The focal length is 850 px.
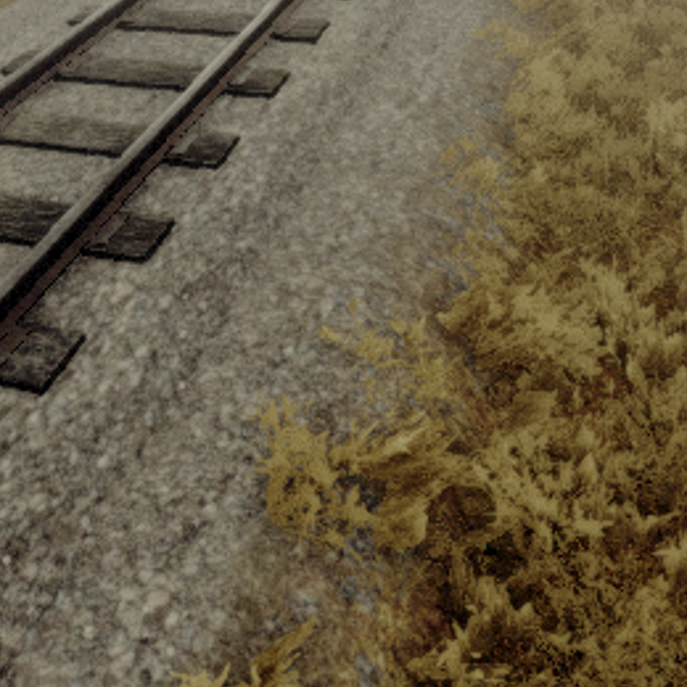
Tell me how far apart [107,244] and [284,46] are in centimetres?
295

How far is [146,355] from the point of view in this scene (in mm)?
4524

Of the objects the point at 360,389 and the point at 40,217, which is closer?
the point at 360,389

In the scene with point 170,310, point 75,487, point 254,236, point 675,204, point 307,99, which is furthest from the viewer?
point 307,99

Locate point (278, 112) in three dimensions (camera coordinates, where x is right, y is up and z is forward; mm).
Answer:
(-491, 1772, 6198)

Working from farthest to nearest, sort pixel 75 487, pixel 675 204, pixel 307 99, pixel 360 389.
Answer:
pixel 307 99 → pixel 675 204 → pixel 360 389 → pixel 75 487

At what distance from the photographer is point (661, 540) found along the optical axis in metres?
4.28

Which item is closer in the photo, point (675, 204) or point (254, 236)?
point (254, 236)

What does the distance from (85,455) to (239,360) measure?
91cm

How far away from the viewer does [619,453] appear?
4.23 meters

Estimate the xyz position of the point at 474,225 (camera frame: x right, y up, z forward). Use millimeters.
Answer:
(876, 814, 5591)

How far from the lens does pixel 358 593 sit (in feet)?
12.5

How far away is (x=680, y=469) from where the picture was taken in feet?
13.7

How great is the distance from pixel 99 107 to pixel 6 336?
2.66 m

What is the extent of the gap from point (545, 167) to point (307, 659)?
3904mm

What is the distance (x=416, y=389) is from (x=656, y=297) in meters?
1.91

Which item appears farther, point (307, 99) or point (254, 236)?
point (307, 99)

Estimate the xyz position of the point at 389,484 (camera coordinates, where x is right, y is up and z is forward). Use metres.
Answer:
(0.22, -0.62, 4.15)

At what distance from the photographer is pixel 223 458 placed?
4140 millimetres

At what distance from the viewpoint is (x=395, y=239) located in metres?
5.29

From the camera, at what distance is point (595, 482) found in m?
4.05

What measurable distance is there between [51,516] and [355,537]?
132 centimetres

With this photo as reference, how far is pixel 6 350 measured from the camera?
14.6 ft
